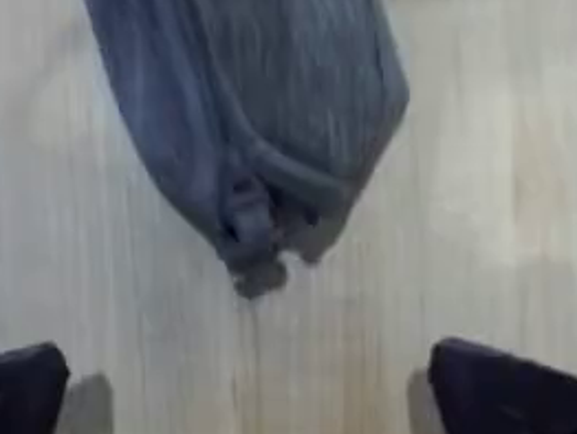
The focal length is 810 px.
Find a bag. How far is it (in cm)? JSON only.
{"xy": [241, 25], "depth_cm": 18.9}
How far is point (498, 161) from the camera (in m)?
0.259
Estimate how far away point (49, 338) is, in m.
0.260
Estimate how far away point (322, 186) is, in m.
0.213
